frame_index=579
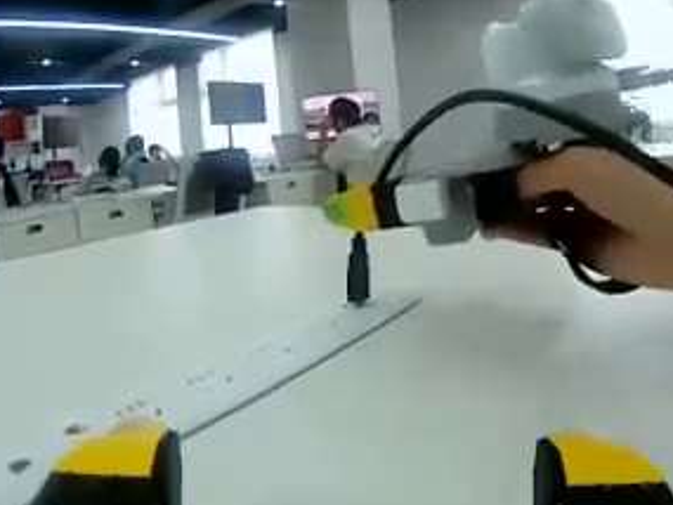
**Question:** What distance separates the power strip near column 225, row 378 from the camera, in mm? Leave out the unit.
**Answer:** 255

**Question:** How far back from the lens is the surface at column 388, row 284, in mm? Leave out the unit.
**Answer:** 406

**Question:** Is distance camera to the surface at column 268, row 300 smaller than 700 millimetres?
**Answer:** Yes.

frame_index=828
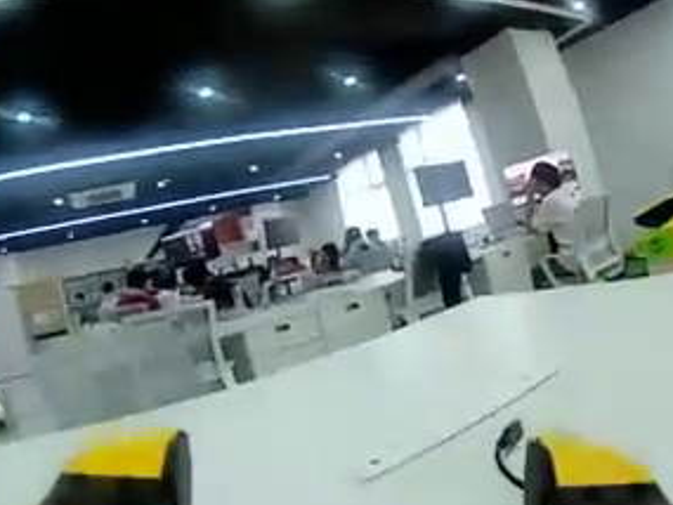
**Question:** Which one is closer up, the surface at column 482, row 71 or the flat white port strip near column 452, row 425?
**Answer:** flat white port strip near column 452, row 425

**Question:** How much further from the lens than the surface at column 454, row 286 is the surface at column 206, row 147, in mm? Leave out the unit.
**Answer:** 2604

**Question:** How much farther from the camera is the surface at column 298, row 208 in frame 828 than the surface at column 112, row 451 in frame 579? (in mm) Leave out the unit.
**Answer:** 5781

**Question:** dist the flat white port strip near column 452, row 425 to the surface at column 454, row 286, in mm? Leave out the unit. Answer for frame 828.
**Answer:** 2201

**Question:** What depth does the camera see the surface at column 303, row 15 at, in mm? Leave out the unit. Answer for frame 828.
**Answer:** 3660

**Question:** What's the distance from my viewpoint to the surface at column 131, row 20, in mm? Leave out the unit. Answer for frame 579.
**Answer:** 4963

